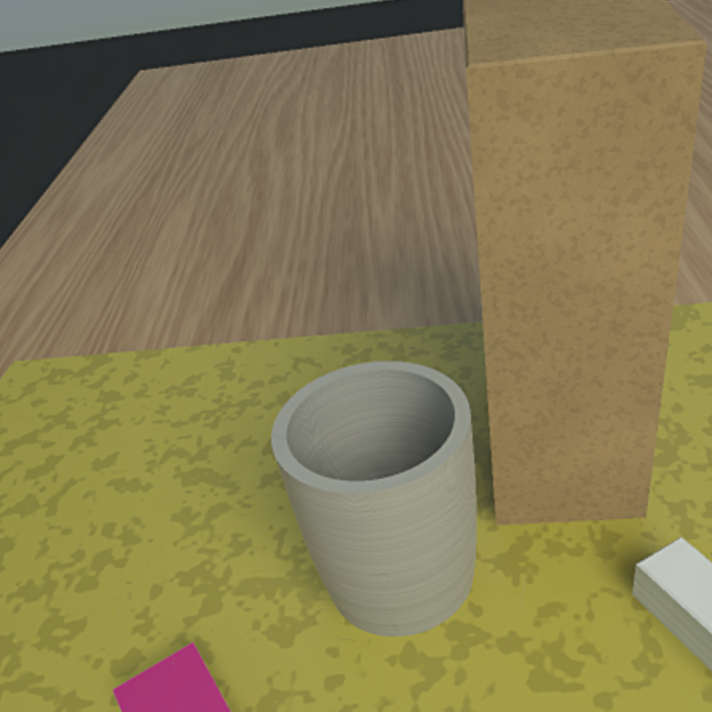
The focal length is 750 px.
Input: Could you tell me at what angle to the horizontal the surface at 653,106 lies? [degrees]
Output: about 90°
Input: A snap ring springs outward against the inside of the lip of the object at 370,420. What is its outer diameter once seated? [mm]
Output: about 54 millimeters
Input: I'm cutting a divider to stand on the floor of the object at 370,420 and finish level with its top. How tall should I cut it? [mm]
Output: about 76 millimeters
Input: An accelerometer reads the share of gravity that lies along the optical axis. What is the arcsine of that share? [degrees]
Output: about 34°
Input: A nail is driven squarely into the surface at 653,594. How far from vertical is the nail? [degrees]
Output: about 90°
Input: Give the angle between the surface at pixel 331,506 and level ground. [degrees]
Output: about 90°
